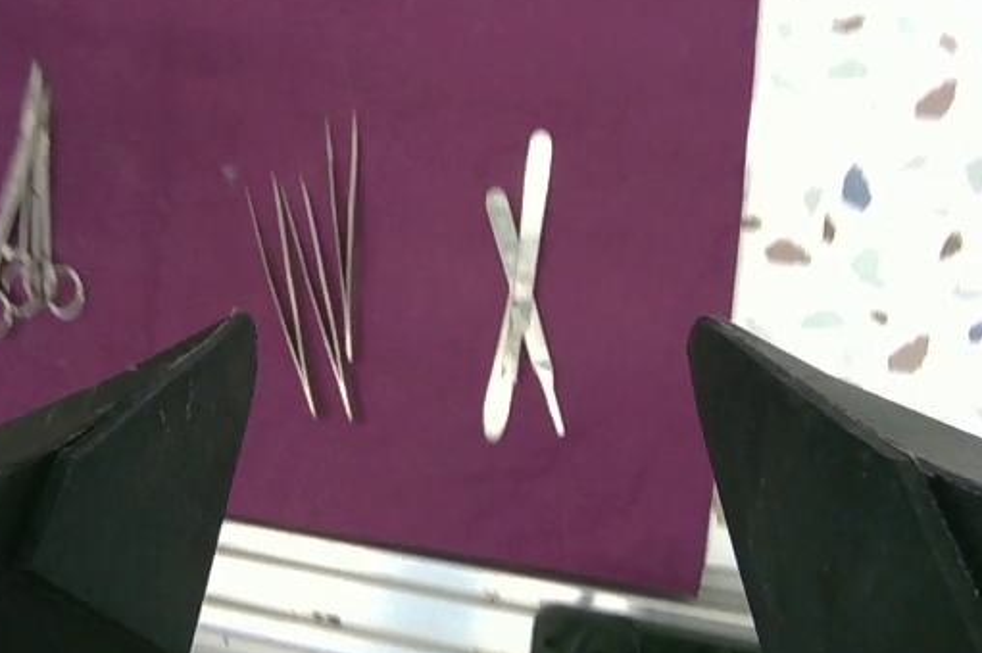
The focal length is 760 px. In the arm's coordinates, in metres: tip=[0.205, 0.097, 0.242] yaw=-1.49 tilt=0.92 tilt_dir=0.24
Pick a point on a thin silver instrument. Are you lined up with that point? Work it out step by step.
Thin silver instrument: pixel (515, 317)
Spot straight below the gripper: (575, 291)
Error right in the picture ≈ -0.029 m
Error up in the picture ≈ -0.014 m
Picture right, in the arm's axes = (cos(yaw), sin(yaw)) = (cos(-1.49), sin(-1.49)) = (0.081, -0.997)
Picture up, in the arm's axes = (-sin(yaw), cos(yaw)) = (0.997, 0.081)
Move = error right * picture right + error up * picture up = -0.029 * (0.081, -0.997) + (-0.014) * (0.997, 0.081) = (-0.016, 0.028) m
Target = tip + move = (0.205, 0.097) + (-0.016, 0.028) = (0.189, 0.125) m
Length of the move = sqrt((-0.016)^2 + 0.028^2) = 0.032 m
Lined up (within 0.02 m)? 0.032 >= 0.02, so no
